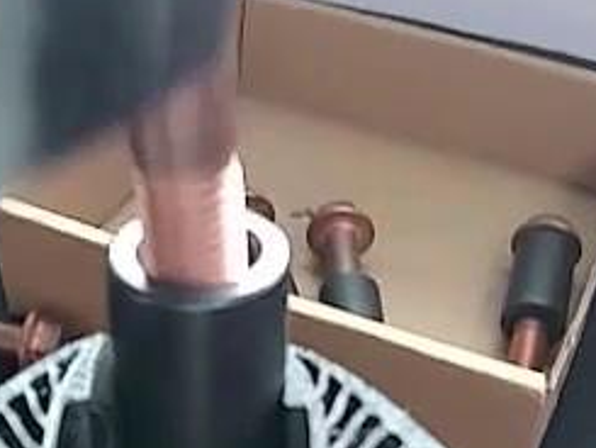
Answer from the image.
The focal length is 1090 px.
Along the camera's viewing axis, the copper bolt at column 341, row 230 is 33.0 centimeters out.
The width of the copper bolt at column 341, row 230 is 2.0 centimeters.
